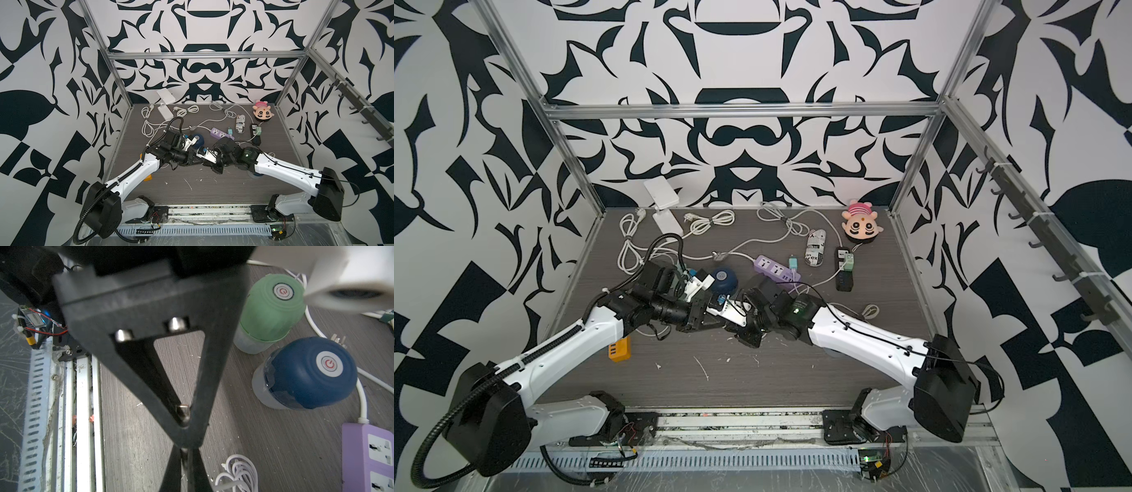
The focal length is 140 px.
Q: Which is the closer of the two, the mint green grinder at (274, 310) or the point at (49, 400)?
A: The mint green grinder at (274, 310) and the point at (49, 400) differ in depth, and the closer of them is the mint green grinder at (274, 310).
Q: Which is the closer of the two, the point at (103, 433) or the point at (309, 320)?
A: The point at (103, 433) and the point at (309, 320) differ in depth, and the closer of them is the point at (103, 433).
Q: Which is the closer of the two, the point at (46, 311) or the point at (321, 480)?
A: The point at (46, 311) and the point at (321, 480) differ in depth, and the closer of them is the point at (321, 480).
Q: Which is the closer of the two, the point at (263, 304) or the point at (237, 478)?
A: The point at (263, 304) and the point at (237, 478) differ in depth, and the closer of them is the point at (263, 304).
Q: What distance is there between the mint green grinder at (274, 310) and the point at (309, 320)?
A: A string stretched from the mint green grinder at (274, 310) to the point at (309, 320) would measure 0.192 meters.
